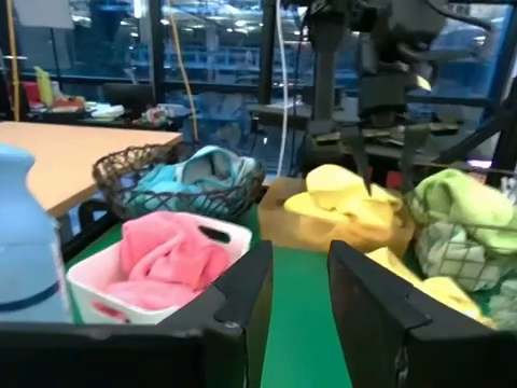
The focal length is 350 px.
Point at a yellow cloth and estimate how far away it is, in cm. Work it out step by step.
Location: (350, 217)
Opposite edges: (304, 193), (389, 238)
Apparent size = sqrt((389 - 304)^2 + (238 - 193)^2) = 96 px
True size ≈ 16.2 cm
Distance = focal length * true size / apparent size = 350 * 16.2 / 96 = 59.1 cm
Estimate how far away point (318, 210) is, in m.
0.582
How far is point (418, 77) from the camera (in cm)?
41.1
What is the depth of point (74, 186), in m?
0.755
